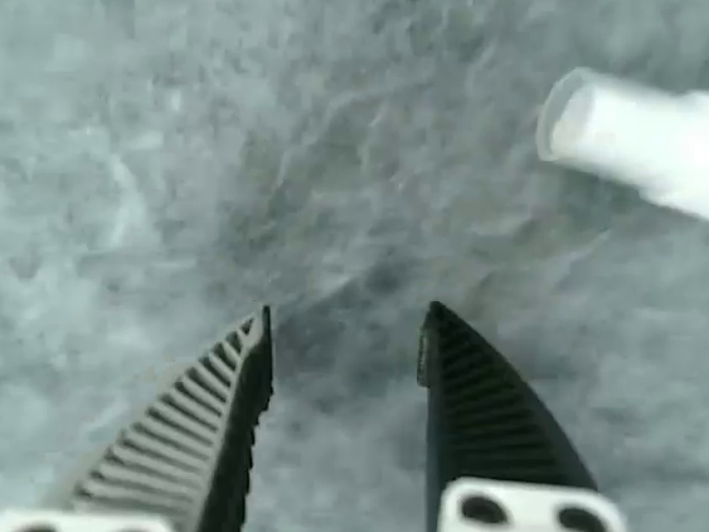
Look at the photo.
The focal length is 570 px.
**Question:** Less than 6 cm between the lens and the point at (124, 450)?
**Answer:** No.

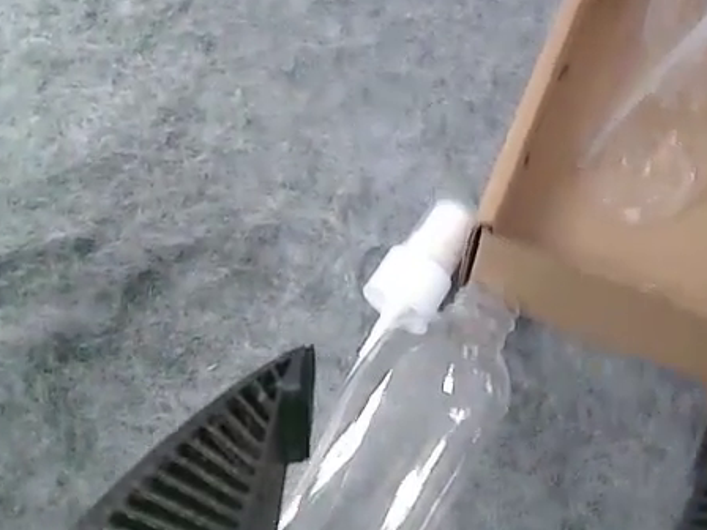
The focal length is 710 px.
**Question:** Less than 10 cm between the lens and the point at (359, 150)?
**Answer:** No.

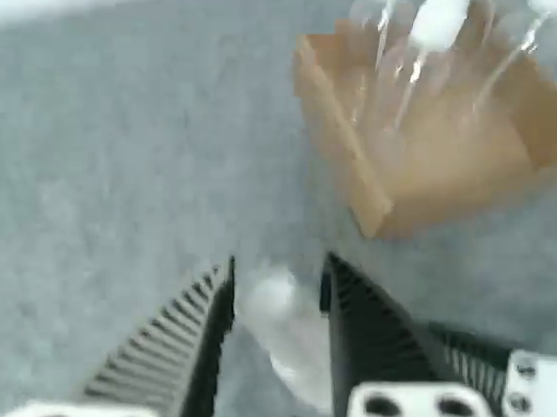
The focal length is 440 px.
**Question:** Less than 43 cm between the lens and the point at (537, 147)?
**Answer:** Yes.

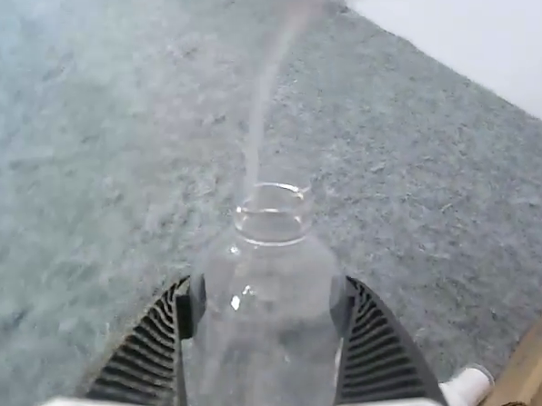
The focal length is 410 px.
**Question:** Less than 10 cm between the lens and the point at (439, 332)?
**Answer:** No.

